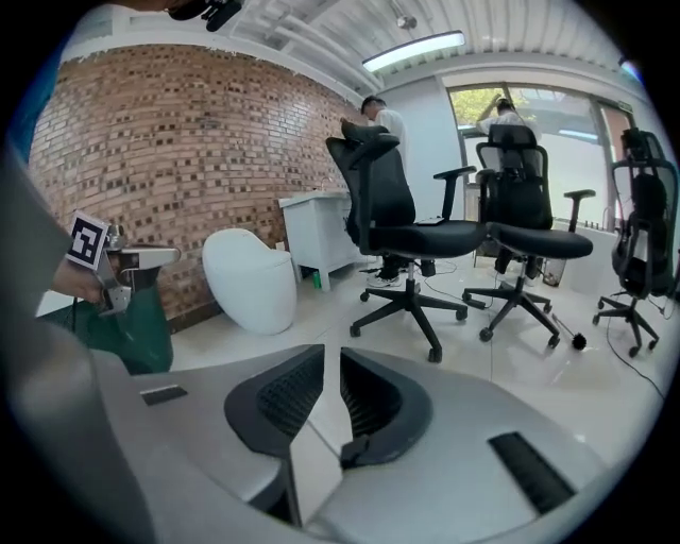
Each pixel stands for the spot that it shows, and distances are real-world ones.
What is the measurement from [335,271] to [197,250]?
4.475 ft

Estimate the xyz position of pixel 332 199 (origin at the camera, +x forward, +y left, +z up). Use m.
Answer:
(1.263, 0.031, 0.533)

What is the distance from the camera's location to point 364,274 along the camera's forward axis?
65.19 inches

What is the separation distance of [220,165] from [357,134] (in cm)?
104.1

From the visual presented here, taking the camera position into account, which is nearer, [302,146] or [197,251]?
[197,251]

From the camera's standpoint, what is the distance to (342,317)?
3.203 ft

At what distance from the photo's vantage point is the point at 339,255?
141.6 cm

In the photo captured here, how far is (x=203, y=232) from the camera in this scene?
98.3 centimetres

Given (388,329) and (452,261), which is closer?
(388,329)

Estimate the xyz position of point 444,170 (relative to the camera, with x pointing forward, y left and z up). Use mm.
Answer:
(1860, -1564, 1349)

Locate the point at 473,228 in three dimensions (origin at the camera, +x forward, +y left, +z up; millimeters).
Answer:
(509, -537, 138)

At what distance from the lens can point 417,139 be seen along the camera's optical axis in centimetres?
193.7

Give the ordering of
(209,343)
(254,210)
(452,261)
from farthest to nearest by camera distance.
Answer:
(452,261) > (254,210) > (209,343)

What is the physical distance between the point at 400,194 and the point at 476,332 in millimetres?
883

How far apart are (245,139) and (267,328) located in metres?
1.500

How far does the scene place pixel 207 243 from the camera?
0.845 metres

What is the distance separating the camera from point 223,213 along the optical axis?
3.527 feet

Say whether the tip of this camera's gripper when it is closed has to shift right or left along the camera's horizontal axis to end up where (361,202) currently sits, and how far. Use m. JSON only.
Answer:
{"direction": "right", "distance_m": 0.100}

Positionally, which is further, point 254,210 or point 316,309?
point 254,210

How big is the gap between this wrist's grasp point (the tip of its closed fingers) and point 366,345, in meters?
0.711

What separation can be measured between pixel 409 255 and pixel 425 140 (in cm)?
253.4

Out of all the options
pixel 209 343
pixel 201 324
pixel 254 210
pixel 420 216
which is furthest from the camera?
pixel 420 216

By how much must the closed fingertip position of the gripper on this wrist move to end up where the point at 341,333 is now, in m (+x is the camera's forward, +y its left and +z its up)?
(0.723, -0.038, -0.319)

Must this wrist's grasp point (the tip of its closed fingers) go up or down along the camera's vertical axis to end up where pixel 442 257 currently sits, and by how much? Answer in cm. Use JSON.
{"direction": "up", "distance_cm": 7.3}

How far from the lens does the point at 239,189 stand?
3.710 feet

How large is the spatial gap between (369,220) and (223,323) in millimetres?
1175

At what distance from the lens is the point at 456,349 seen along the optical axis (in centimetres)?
58.6
